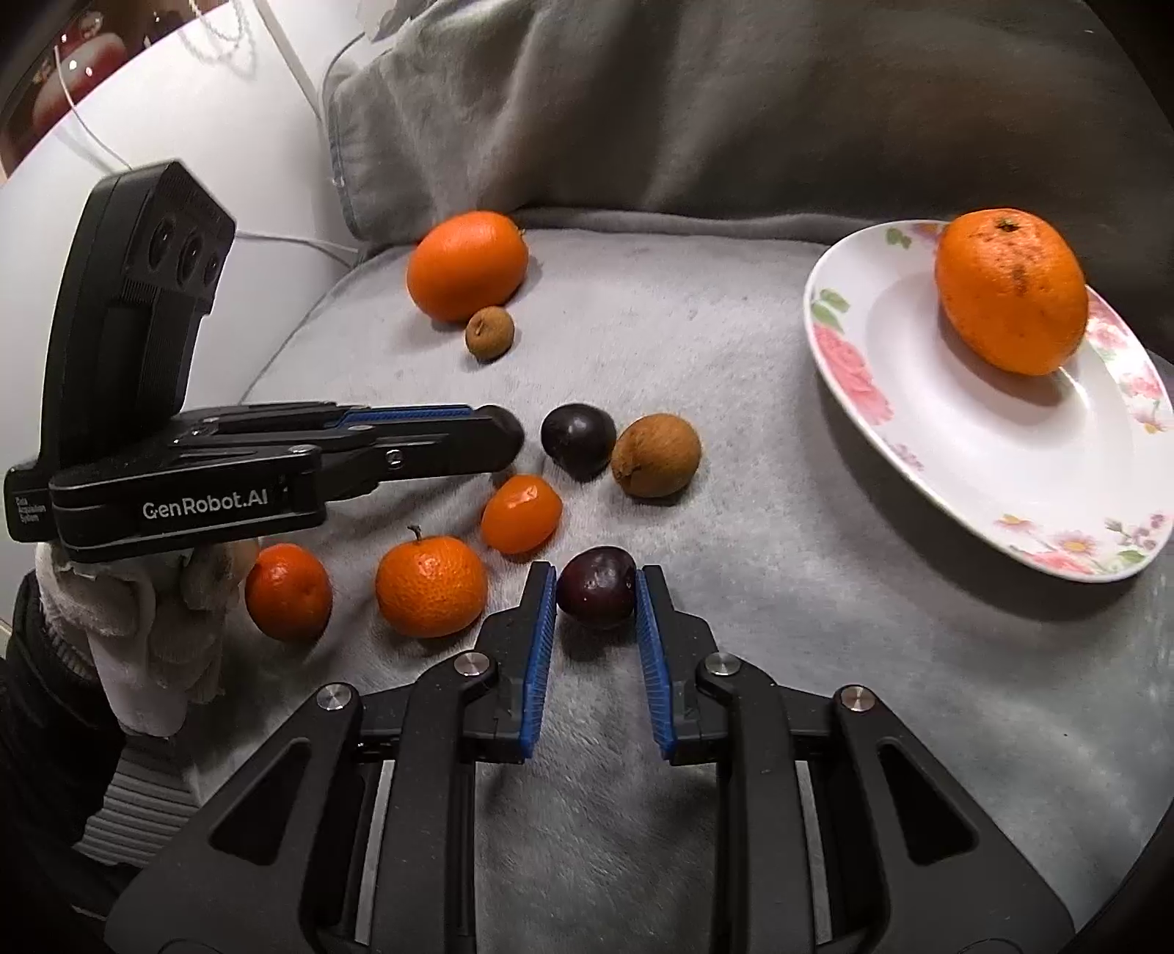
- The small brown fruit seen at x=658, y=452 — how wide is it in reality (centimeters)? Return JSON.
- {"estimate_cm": 2.9}
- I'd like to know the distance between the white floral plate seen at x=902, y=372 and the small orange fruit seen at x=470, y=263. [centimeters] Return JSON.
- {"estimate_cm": 21.6}
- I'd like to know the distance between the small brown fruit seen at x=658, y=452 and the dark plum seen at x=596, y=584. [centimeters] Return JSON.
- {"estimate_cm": 4.5}
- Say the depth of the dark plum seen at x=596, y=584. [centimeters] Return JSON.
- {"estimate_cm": 11.4}
